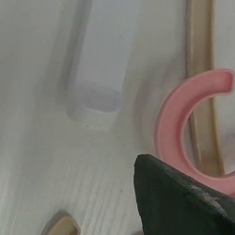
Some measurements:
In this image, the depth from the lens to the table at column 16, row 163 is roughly 246 millimetres.
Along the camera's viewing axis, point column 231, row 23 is 284 millimetres out.
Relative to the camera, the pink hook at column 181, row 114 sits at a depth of 255 millimetres.
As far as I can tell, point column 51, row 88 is 251 millimetres from the camera.
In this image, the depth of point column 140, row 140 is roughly 269 millimetres.
